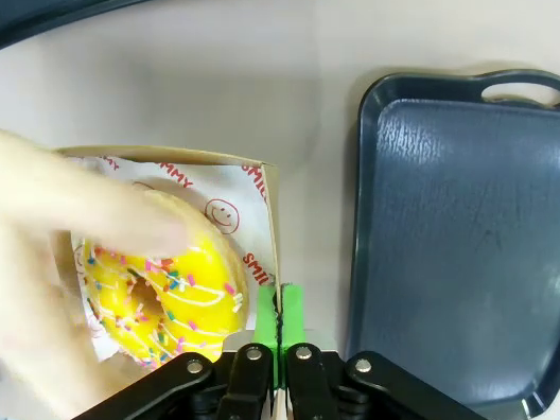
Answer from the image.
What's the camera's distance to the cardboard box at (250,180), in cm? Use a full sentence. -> In camera coordinates, the cardboard box at (250,180) has a depth of 14.0 centimetres.
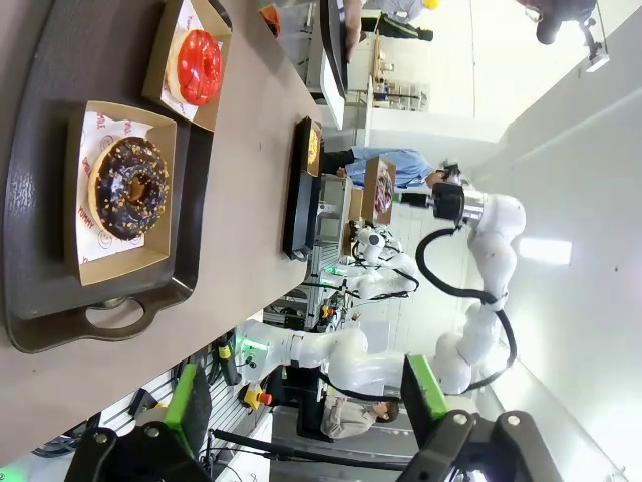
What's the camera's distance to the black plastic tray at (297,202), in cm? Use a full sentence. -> In camera coordinates, the black plastic tray at (297,202) has a depth of 95.7 centimetres.
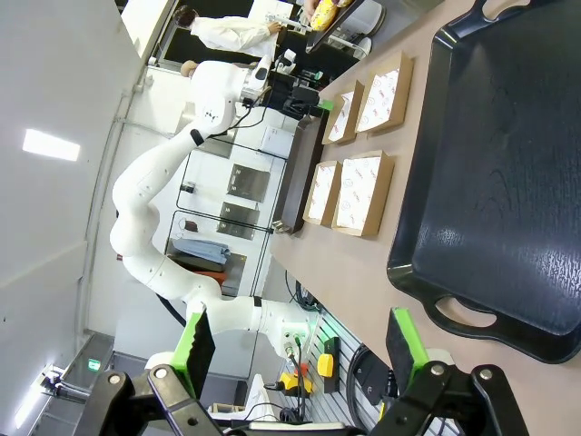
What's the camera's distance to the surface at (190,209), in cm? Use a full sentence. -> In camera coordinates, the surface at (190,209) has a depth of 399.3 centimetres.
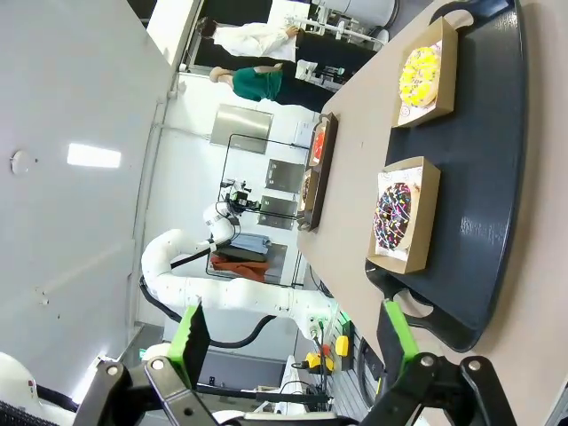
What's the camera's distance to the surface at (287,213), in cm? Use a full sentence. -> In camera coordinates, the surface at (287,213) has a depth of 442.0 centimetres.
